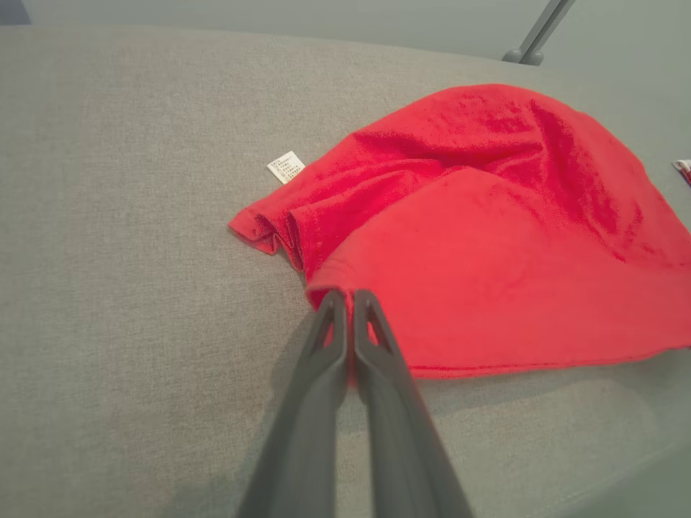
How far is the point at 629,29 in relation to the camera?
745mm

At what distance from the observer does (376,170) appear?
0.901 ft

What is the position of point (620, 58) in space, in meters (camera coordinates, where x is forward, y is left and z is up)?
(0.820, -0.678, 0.495)

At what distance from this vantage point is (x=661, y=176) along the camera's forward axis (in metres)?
0.414

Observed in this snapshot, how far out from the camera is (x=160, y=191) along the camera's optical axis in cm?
24.7

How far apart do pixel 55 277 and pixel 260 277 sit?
118 millimetres

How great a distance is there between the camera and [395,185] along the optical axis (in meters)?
0.271

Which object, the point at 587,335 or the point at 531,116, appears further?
the point at 531,116

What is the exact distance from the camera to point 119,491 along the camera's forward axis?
0.176m

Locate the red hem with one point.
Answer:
(509, 369)

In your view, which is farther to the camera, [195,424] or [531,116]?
[531,116]

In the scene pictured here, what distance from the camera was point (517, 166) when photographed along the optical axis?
298 mm

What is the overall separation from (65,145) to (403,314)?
26.3cm

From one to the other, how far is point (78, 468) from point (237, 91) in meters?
0.287

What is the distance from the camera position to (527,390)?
25.2cm

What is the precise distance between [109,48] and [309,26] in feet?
1.402

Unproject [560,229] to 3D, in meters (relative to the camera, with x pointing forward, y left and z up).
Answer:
(0.282, -0.175, 0.023)

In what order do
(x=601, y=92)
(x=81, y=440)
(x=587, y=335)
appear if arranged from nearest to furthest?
(x=81, y=440), (x=587, y=335), (x=601, y=92)
